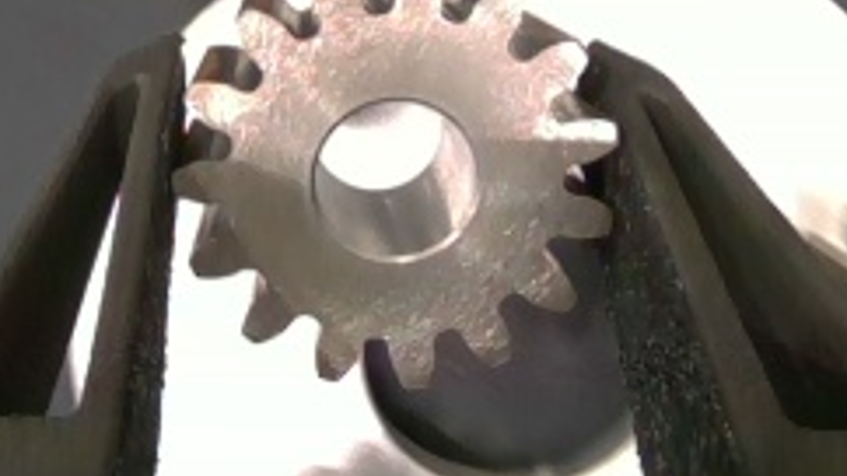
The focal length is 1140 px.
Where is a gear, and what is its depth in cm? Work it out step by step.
Pixel: (379, 82)
Edges: (209, 142), (563, 184)
Size in pixels = √((563 - 209)² + (184 - 142)²) = 356 px
True size ≈ 3.4 cm
Depth = focal length · true size / size in pixels = 1140 · 3.4 / 356 = 10.9 cm
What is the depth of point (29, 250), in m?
0.090
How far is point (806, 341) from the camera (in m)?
0.085
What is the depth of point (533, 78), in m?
0.105
